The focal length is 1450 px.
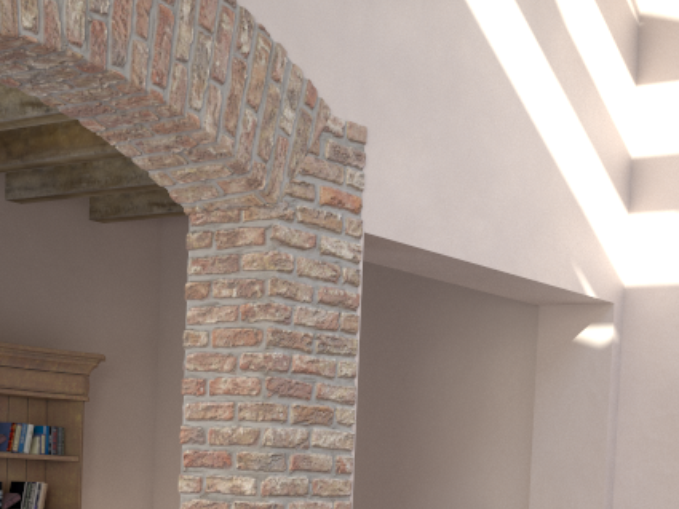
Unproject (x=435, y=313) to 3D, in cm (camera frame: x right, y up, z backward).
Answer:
(46, -28, -714)

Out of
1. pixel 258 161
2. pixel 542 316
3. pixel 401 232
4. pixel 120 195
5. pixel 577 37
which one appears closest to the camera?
pixel 258 161

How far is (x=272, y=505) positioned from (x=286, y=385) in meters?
0.38

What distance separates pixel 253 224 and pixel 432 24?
114 cm

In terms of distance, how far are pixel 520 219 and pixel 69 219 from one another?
115 inches

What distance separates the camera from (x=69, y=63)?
4.17m

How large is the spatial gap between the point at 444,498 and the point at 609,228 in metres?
1.52

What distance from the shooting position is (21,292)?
7594 millimetres

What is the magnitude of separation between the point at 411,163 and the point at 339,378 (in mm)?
859

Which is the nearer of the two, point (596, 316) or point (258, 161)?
point (258, 161)

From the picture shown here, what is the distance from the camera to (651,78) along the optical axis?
660 centimetres

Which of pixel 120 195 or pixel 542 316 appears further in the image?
pixel 120 195

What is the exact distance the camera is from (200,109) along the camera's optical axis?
4.48 m

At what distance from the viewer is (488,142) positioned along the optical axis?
5685 millimetres

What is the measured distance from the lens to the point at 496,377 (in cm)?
686

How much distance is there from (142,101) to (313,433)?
1158 millimetres

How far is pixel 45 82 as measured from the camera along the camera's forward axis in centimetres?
438

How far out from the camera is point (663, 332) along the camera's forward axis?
250 inches

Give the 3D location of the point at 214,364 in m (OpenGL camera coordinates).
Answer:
(-0.40, -0.36, -4.79)

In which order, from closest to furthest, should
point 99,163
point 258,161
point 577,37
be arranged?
point 258,161 → point 577,37 → point 99,163

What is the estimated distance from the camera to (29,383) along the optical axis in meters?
7.24

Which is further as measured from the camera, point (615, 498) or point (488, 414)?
point (488, 414)

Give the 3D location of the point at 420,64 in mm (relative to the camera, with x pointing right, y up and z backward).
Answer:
(293, 642, -5368)
